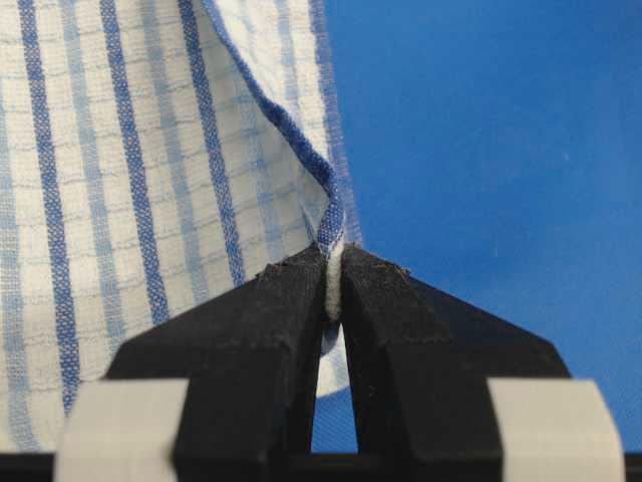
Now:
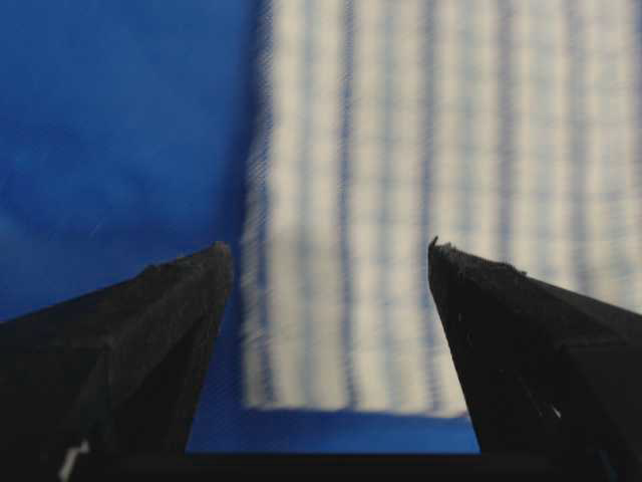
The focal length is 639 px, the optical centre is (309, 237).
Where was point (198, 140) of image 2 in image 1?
out of view
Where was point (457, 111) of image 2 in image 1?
[166, 130]
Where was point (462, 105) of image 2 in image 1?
[169, 123]
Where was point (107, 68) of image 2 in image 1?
out of view
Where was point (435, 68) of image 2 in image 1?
[135, 96]
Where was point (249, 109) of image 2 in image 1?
out of view
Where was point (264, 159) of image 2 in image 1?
out of view
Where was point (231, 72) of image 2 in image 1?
out of view
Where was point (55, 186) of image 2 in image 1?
out of view
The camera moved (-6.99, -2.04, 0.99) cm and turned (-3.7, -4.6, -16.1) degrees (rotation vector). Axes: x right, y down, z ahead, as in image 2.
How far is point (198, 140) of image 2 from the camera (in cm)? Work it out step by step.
Match in image 1: out of view, so can't triangulate
Estimated depth ≈ 20.3 cm
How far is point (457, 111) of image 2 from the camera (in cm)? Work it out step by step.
Match in image 1: (166, 130)
Lens distortion: small
Corrected for the turn = (166, 130) rotated by (3.7, 4.6, 16.1) degrees = (258, 61)
Disparity in x = 258 - 457 = -199 px
Pixels from centre = 258 - 309 = -51 px
Depth = (focal length × move right - pixels from centre × move ahead) / disparity = (639 × (-6.99) - (-51) × 0.99) / (-199) = (-4466.61 - (-50.49)) / (-199) = -4416.12 / (-199) = 22.2 cm
